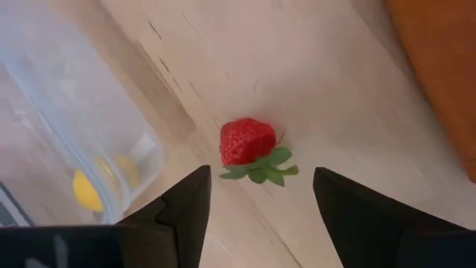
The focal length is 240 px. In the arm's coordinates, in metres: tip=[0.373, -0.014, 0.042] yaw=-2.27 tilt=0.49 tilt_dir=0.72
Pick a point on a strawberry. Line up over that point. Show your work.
Strawberry: at (248, 143)
Spot straight below the gripper: (277, 159)
Error right in the image ≈ -0.013 m
Error up in the image ≈ 0.010 m
Image right, in the arm's axes = (cos(yaw), sin(yaw)) = (cos(-2.27), sin(-2.27)) = (-0.644, -0.765)
Image up, in the arm's axes = (-sin(yaw), cos(yaw)) = (0.765, -0.644)
Move = error right · image right + error up · image up = -0.013 · (-0.644, -0.765) + 0.010 · (0.765, -0.644) = (0.016, 0.004) m
New position = tip + move = (0.373, -0.014) + (0.016, 0.004) = (0.389, -0.010) m
Length of the move = √(0.016² + 0.004²) = 0.016 m
Already lined up (within 0.02 m)? 0.016 < 0.02, so yes
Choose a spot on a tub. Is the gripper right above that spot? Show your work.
Tub: at (67, 112)
Spot straight below the gripper: (277, 159)
Error right in the image ≈ -0.209 m
Error up in the image ≈ 0.006 m
Image right, in the arm's axes = (cos(yaw), sin(yaw)) = (cos(-2.27), sin(-2.27)) = (-0.644, -0.765)
Image up, in the arm's axes = (-sin(yaw), cos(yaw)) = (0.765, -0.644)
Move = error right · image right + error up · image up = -0.209 · (-0.644, -0.765) + 0.006 · (0.765, -0.644) = (0.139, 0.156) m
New position = tip + move = (0.373, -0.014) + (0.139, 0.156) = (0.512, 0.142) m
Length of the move = √(0.139² + 0.156²) = 0.209 m
Lined up (within 0.02 m)? 0.209 ≥ 0.02, so no
